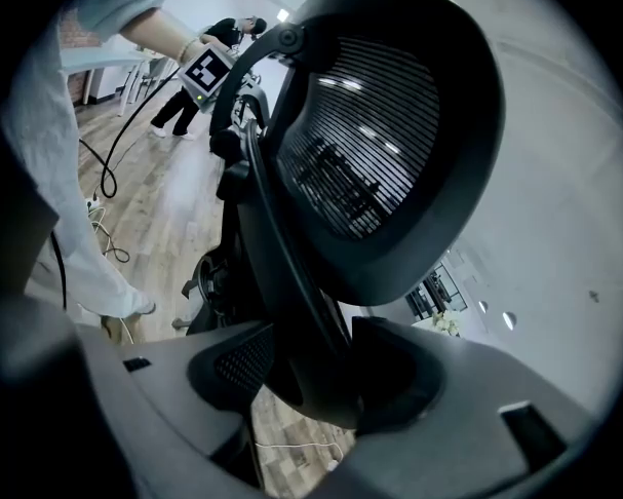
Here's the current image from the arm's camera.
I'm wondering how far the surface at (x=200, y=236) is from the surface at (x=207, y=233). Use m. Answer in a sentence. From the surface at (x=207, y=233) to the surface at (x=200, y=236) it is 0.068 metres.
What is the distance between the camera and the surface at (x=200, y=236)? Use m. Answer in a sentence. The camera is separated from the surface at (x=200, y=236) by 1.059 metres.
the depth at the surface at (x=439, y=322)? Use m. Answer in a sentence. From the lens, the surface at (x=439, y=322) is about 0.658 metres away.
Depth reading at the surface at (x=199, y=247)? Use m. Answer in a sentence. The distance between the lens and the surface at (x=199, y=247) is 1.012 metres.
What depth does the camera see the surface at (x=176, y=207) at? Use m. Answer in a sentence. The distance from the camera to the surface at (x=176, y=207) comes out to 1.022 metres.
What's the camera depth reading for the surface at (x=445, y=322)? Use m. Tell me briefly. The depth of the surface at (x=445, y=322) is 0.638 metres.
